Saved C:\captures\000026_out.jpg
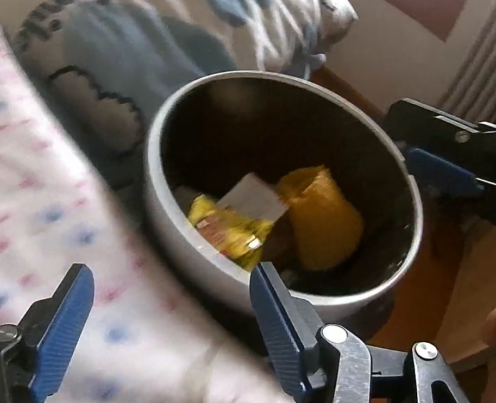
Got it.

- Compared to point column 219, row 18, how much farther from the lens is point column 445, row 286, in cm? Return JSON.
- {"estimate_cm": 75.2}
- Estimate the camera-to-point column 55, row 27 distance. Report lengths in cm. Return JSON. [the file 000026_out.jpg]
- {"estimate_cm": 29.5}
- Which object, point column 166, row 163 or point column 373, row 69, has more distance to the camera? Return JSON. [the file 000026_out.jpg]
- {"estimate": "point column 373, row 69"}
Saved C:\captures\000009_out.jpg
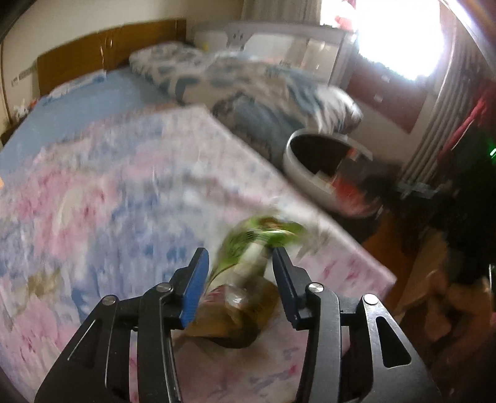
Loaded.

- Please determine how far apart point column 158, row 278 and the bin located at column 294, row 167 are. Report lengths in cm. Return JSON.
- {"estimate_cm": 22.0}
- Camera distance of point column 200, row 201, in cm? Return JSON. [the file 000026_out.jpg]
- {"estimate_cm": 22.6}
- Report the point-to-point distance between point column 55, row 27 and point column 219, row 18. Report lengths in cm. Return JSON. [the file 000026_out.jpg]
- {"estimate_cm": 19.5}
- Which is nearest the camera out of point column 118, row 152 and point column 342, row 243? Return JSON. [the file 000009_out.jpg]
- {"estimate": "point column 342, row 243"}
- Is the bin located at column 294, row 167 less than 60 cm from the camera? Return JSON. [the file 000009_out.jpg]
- {"estimate": true}
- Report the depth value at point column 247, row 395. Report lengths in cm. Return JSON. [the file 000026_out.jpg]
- {"estimate_cm": 13.5}
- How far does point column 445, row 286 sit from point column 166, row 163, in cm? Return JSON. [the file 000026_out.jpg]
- {"estimate_cm": 127.2}
